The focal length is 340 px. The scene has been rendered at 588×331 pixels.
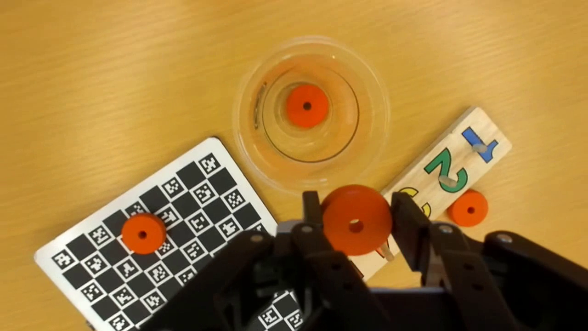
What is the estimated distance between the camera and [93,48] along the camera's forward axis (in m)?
0.287

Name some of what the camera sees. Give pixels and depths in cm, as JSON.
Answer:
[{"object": "orange disc", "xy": [357, 208], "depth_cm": 16.2}]

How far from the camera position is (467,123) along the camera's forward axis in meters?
0.302

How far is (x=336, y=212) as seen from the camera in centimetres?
16.2

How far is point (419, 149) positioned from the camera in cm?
31.8

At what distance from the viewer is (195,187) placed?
307 mm

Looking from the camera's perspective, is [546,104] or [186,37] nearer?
[186,37]

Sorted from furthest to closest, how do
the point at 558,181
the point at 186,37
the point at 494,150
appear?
1. the point at 558,181
2. the point at 494,150
3. the point at 186,37

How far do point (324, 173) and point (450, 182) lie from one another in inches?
4.59

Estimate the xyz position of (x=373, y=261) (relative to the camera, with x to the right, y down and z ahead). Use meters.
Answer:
(0.076, 0.091, 0.328)

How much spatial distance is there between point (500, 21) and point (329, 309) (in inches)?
12.54

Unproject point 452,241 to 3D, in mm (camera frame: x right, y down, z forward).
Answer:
(55, 26, 118)

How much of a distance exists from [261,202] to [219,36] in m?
0.151

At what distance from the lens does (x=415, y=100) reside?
1.010ft

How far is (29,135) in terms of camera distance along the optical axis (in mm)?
301

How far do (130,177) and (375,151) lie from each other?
0.753 ft

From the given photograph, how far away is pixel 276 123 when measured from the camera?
30.6cm

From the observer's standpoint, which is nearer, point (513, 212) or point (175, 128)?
point (175, 128)
